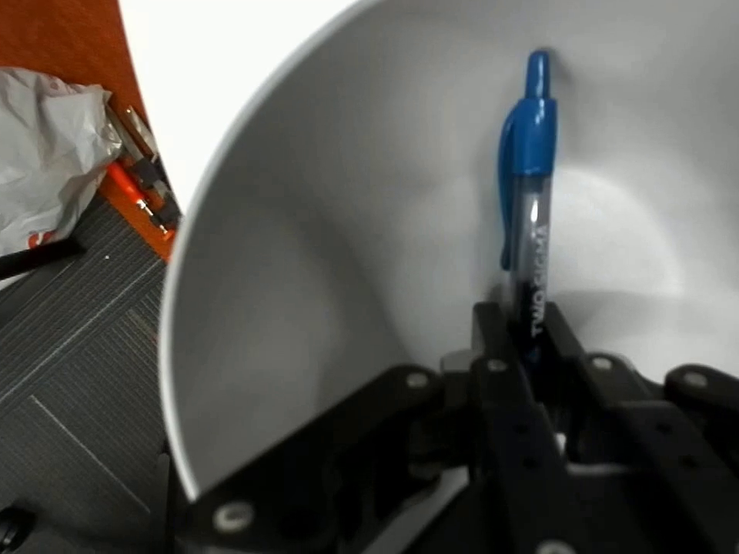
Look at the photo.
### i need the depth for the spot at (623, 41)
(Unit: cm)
12.9 centimetres

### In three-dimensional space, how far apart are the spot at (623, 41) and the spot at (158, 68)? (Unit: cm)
12.6 centimetres

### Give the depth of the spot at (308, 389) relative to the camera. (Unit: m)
0.156 metres

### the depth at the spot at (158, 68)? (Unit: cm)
16.7 centimetres

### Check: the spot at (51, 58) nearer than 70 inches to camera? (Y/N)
Y

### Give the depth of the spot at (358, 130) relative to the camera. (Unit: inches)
5.2 inches

